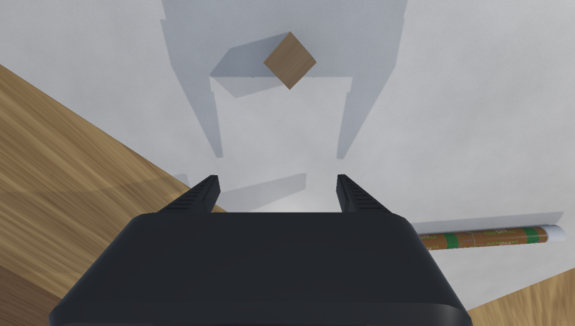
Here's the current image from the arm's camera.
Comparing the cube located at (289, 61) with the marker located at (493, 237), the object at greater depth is the marker.
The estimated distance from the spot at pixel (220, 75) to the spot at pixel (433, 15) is 11.8 cm.
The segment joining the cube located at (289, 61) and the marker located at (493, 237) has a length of 20.5 cm.
